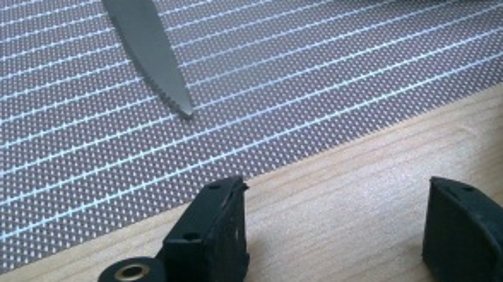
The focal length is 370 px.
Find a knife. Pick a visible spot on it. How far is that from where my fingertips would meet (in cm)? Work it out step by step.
Where the fingertips would meet: pixel (332, 210), depth ≈ 11.4 cm
Knife: pixel (129, 5), depth ≈ 16.9 cm
Ahead = object depth - fingertip depth = 16.9 - 11.4 = 5.5 cm
Right of the fingertips ≈ -8.8 cm
Down from the fingertips ≈ -9.0 cm
Straight-line distance = sqrt(ahead^2 + right^2 + down^2) = sqrt(5.5^2 + (-8.8)^2 + (-9.0)^2) = 13.7 cm
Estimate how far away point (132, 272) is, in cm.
6.5
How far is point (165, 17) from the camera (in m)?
0.166
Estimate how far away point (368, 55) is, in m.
0.150
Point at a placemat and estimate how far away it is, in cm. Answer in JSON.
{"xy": [319, 60], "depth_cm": 14.9}
